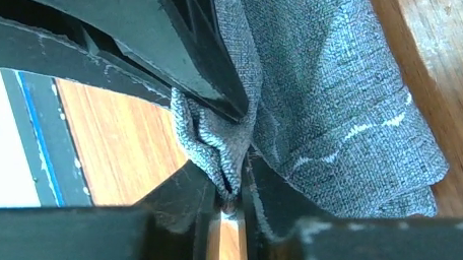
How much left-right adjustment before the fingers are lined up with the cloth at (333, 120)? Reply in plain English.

3.5 centimeters to the right.

